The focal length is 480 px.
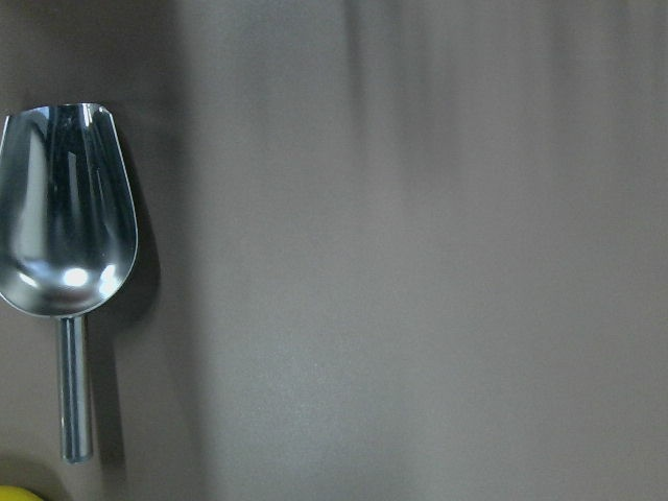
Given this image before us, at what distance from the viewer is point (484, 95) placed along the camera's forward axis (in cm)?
35.0

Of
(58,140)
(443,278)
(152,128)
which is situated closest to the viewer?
(58,140)

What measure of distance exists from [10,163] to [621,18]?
0.434m

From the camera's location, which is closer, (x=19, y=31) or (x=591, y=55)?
(x=19, y=31)

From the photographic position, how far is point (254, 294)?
1.161 ft

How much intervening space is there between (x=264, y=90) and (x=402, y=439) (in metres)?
0.281

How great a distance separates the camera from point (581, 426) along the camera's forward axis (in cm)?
38.3

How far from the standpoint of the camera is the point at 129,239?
32.2 centimetres

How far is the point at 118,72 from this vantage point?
0.331m

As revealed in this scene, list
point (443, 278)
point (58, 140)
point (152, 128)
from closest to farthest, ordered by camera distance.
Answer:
point (58, 140), point (152, 128), point (443, 278)

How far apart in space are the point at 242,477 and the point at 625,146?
38.2 centimetres

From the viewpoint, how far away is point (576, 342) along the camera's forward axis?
0.375 m

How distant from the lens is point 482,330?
36.9cm

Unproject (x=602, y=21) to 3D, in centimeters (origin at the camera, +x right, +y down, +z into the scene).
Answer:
(19.5, -16.6, 35.1)

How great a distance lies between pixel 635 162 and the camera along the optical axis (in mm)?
363

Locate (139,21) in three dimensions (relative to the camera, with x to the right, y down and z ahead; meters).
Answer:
(-0.134, -0.156, 0.329)

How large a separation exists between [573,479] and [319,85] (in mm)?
366

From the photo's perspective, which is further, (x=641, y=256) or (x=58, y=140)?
(x=641, y=256)

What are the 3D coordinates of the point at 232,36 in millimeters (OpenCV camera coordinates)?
(-71, -148, 334)

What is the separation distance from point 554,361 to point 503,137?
178 millimetres

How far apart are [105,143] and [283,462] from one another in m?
0.264

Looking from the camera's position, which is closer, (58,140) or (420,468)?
(58,140)

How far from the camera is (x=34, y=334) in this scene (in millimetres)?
343
